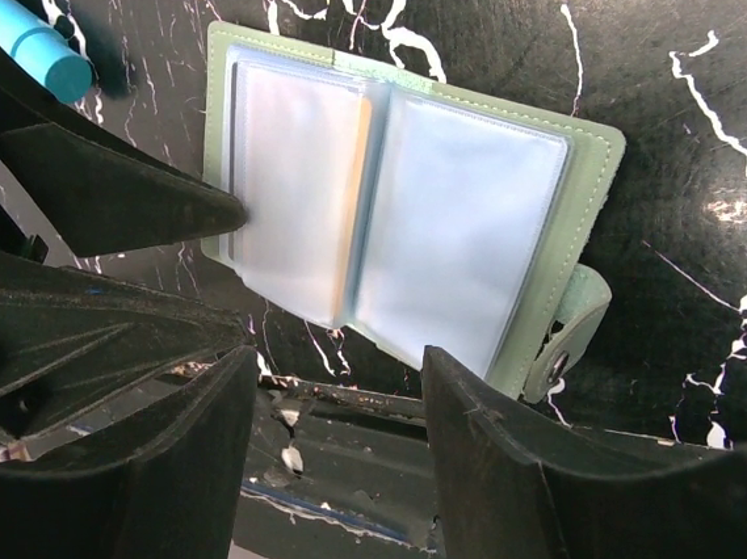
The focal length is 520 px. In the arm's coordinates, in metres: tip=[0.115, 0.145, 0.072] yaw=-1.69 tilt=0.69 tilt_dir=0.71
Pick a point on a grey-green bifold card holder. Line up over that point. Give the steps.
Grey-green bifold card holder: at (423, 209)
Where the gripper would land: (413, 297)
Offset right in the picture: about 0.002 m
Offset up in the picture: about 0.033 m
Picture right, in the arm's axes = (cos(yaw), sin(yaw)) = (cos(-1.69), sin(-1.69)) = (-0.119, -0.993)
Picture up, in the arm's axes = (-sin(yaw), cos(yaw)) = (0.993, -0.119)
Move = offset right * picture right + offset up * picture up = 0.002 * (-0.119, -0.993) + 0.033 * (0.993, -0.119) = (0.033, -0.006) m
Target = tip + move = (0.115, 0.145) + (0.033, -0.006) = (0.148, 0.139) m
Length of the move = sqrt(0.033^2 + (-0.006)^2) = 0.034 m
Lined up already (within 0.02 m)? 0.034 >= 0.02, so no
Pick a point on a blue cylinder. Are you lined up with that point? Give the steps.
Blue cylinder: at (43, 54)
Where the gripper would land: (413, 297)
Offset right in the picture: about -0.181 m
Offset up in the picture: about 0.082 m
Picture right, in the arm's axes = (cos(yaw), sin(yaw)) = (cos(-1.69), sin(-1.69)) = (-0.119, -0.993)
Picture up, in the arm's axes = (-sin(yaw), cos(yaw)) = (0.993, -0.119)
Move = offset right * picture right + offset up * picture up = -0.181 * (-0.119, -0.993) + 0.082 * (0.993, -0.119) = (0.103, 0.170) m
Target = tip + move = (0.115, 0.145) + (0.103, 0.170) = (0.218, 0.315) m
Length of the move = sqrt(0.103^2 + 0.170^2) = 0.199 m
Lined up (within 0.02 m)? 0.199 >= 0.02, so no
